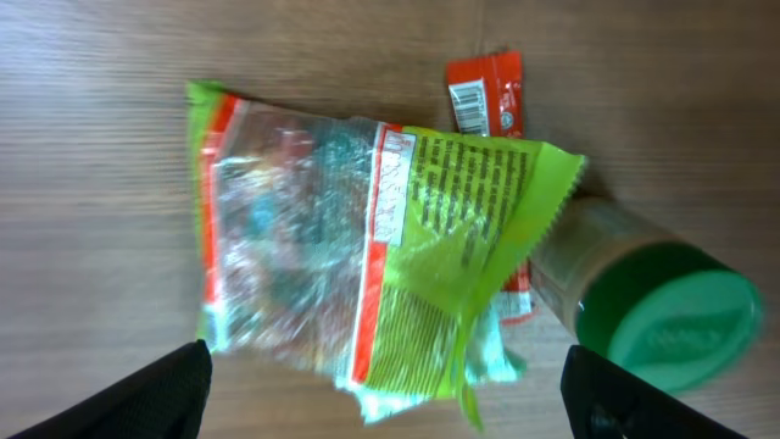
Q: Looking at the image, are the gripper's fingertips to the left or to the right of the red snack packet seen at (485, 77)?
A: left
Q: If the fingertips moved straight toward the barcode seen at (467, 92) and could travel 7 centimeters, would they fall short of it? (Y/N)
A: Y
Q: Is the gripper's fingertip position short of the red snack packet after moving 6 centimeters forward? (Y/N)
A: Y
